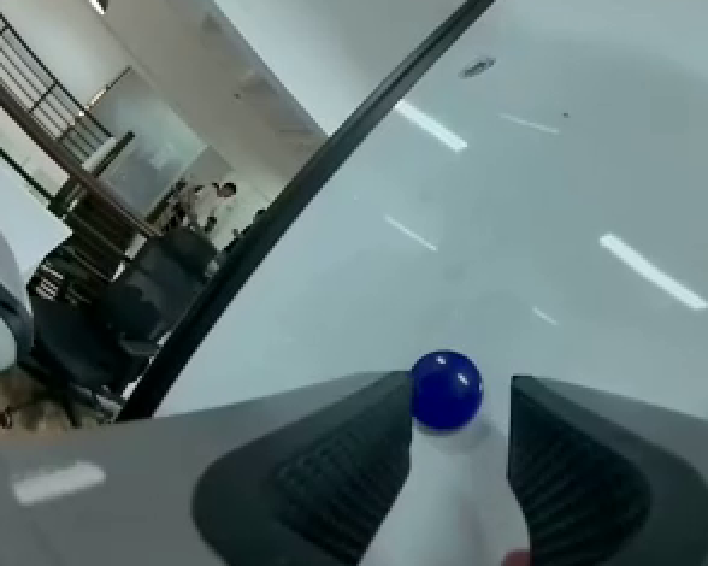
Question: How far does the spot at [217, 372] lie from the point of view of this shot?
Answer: Approx. 0.19 m.

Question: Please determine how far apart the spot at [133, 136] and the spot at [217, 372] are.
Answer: Approx. 6.23 m.

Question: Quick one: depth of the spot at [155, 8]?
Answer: Approx. 3.75 m.

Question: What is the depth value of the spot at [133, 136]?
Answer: Approx. 5.05 m.

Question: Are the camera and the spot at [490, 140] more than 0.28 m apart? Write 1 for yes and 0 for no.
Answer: 0

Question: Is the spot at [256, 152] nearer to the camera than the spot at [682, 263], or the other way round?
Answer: The spot at [682, 263].

